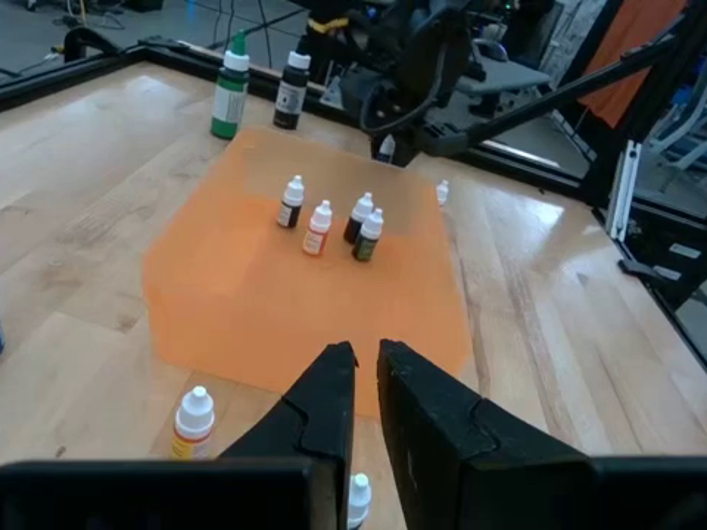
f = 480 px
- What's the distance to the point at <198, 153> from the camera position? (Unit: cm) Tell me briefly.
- The distance from the camera to the point at <198, 153> is 51.6 cm.
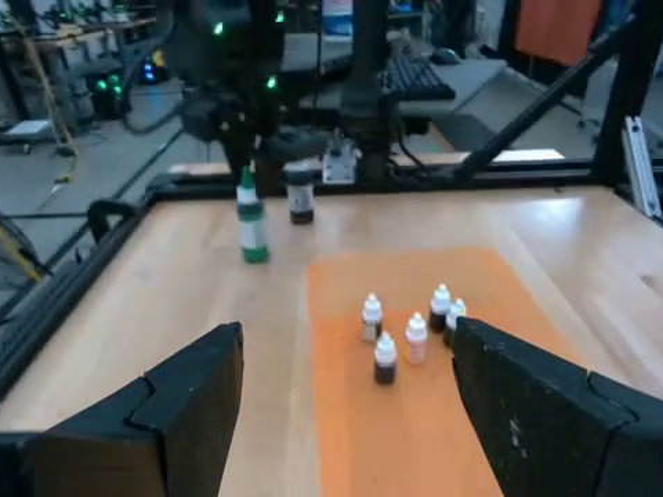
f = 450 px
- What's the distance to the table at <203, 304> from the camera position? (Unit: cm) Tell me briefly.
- The distance from the camera to the table at <203, 304> is 49.3 cm.
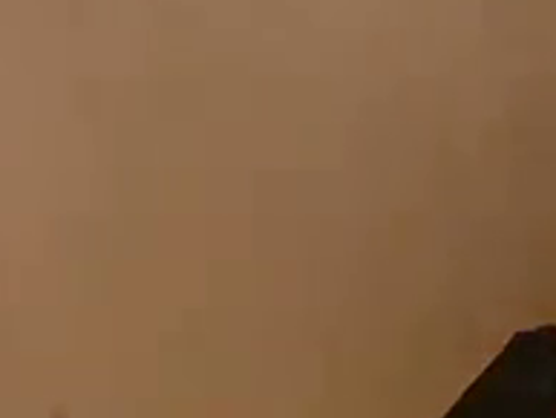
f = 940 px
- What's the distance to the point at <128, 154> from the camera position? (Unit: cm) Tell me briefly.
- The distance from the camera to the point at <128, 154> is 11.7 cm.
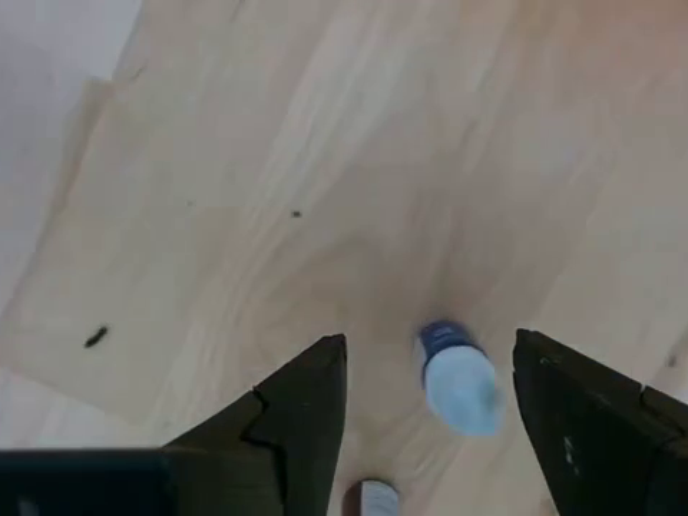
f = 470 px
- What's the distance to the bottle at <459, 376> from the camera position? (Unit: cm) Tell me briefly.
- The distance from the camera to the bottle at <459, 376> is 11.9 cm.
